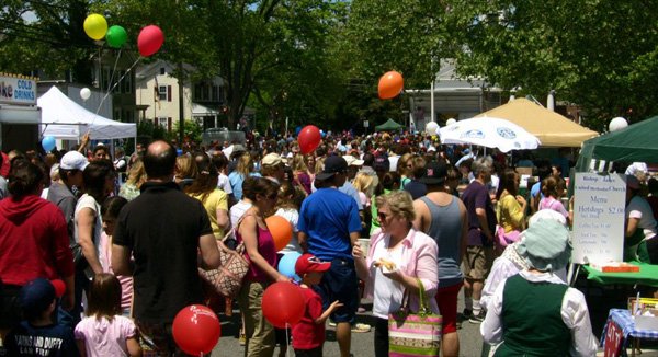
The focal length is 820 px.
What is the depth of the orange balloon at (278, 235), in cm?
671.1
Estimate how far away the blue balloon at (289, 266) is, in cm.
628.5
